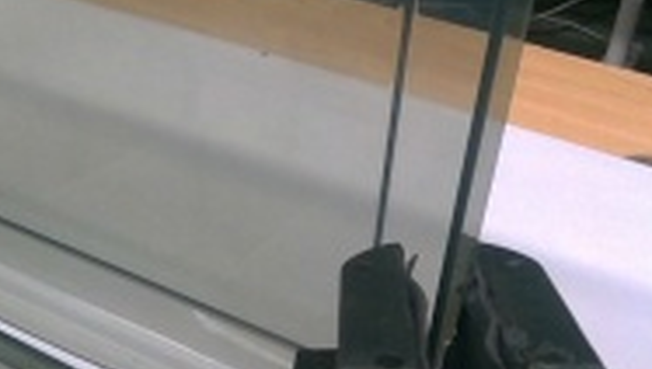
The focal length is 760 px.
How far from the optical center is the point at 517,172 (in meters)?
0.24

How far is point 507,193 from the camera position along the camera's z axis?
23.4 centimetres

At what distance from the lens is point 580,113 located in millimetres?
307

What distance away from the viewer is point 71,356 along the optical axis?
0.423 ft

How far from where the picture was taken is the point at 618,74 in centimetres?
33.2

